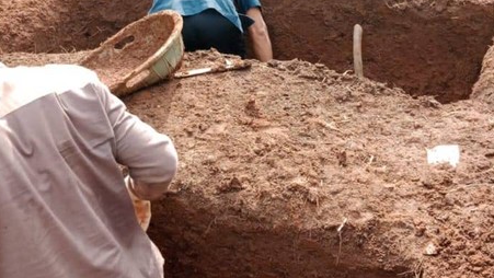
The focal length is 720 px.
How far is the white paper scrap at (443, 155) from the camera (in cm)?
321.9
